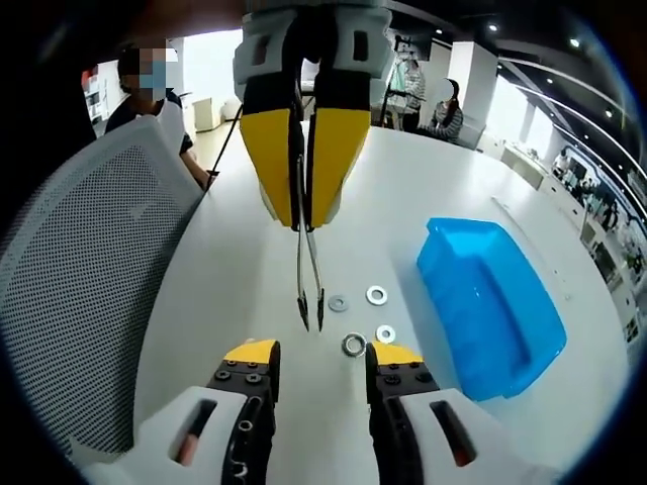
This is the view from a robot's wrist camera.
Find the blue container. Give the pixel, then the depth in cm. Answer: (495, 303), 17.2 cm
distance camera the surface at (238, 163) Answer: 35.5 cm
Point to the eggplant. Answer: no eggplant in view
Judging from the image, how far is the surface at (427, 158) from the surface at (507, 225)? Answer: 27.9 cm
